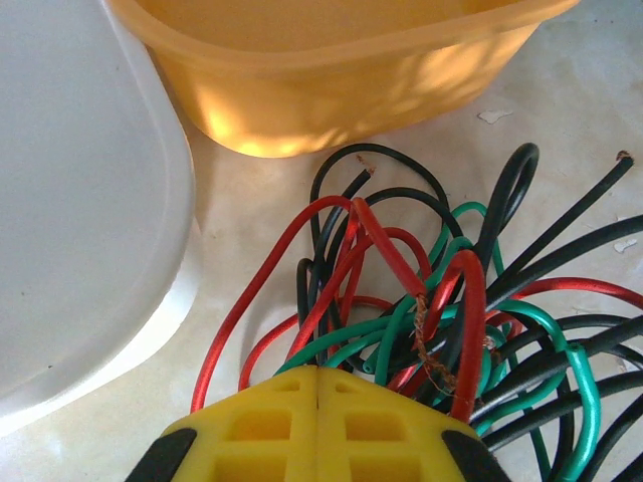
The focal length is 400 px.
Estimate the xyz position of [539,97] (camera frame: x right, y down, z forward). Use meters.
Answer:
(0.105, -0.069, 0.184)

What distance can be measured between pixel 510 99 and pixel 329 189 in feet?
0.323

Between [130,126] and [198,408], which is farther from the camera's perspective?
[130,126]

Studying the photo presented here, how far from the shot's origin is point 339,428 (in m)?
0.066

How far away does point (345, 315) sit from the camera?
13.2cm

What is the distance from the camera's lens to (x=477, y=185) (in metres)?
0.167

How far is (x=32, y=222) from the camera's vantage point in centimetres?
15.2

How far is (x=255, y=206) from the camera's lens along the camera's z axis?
16.0cm

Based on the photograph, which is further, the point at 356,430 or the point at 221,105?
the point at 221,105

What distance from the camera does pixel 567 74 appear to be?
0.620 ft

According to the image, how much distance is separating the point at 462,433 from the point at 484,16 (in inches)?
4.17

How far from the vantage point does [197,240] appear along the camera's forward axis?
0.151 metres

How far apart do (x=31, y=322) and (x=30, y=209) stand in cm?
4.5

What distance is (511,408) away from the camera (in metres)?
0.097

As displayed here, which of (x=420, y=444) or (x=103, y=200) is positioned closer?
(x=420, y=444)

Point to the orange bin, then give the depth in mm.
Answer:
(352, 81), 117 mm

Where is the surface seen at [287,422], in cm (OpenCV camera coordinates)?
(-0.5, 3.2, 7.1)

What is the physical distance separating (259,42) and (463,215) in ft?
0.399
